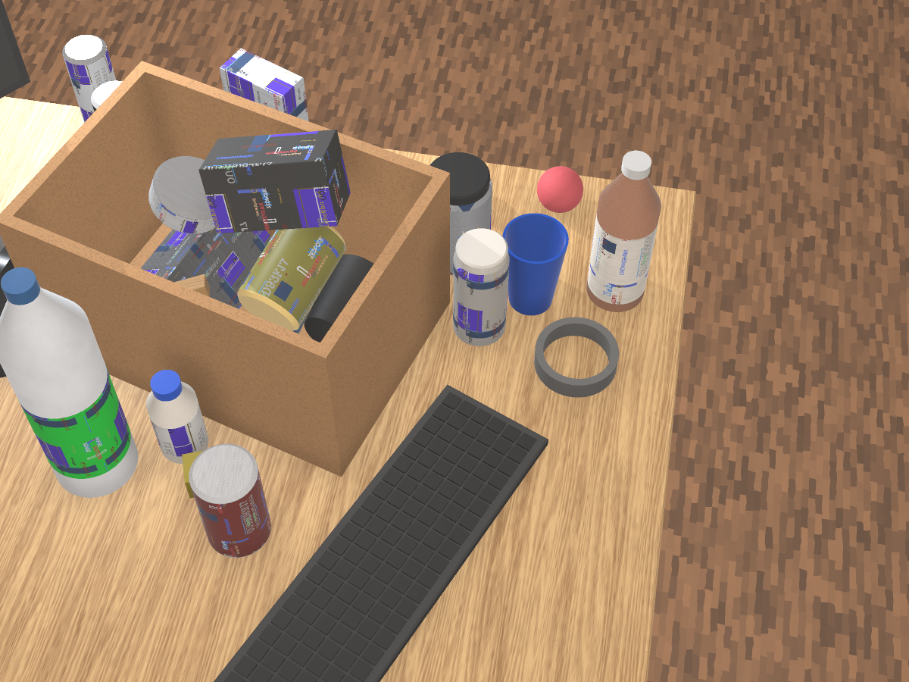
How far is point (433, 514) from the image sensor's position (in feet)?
4.347

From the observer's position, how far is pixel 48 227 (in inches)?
53.40

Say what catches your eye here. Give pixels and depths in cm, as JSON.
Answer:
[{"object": "bottle", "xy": [624, 236], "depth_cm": 139.1}, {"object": "cup", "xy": [534, 245], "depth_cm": 147.8}]

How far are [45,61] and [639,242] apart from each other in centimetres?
216.2

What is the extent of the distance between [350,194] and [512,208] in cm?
25.9

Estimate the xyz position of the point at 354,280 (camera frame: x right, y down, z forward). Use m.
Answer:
(-0.111, -0.067, 1.428)

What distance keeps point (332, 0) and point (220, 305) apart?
2.188m

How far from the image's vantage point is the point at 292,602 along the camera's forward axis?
126.8cm

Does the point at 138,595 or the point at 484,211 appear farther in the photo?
the point at 484,211

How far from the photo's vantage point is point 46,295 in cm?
115.4

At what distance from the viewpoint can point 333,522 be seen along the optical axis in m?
1.338

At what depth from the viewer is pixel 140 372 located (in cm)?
140.3

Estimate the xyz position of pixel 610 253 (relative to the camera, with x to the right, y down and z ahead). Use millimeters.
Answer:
(172, -96, 1421)

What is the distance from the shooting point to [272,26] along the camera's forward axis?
3193mm

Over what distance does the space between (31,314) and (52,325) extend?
0.073 ft

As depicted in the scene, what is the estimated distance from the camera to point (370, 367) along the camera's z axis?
132.4cm

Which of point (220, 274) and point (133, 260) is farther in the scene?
point (133, 260)

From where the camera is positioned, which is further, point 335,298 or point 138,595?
point 335,298
